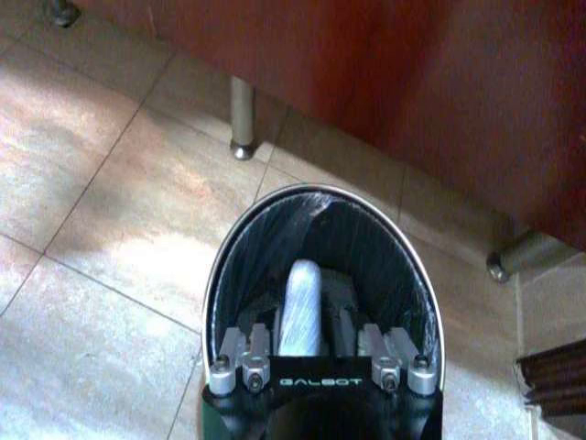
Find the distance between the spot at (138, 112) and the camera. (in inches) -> 26.5 inches
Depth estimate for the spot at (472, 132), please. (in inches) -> 16.2 inches
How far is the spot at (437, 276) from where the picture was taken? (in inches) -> 25.5 inches
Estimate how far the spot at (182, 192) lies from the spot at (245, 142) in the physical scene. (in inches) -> 6.1 inches
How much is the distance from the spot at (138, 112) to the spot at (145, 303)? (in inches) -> 13.5 inches
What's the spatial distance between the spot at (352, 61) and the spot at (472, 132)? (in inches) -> 7.2 inches
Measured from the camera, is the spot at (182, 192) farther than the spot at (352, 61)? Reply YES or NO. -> YES
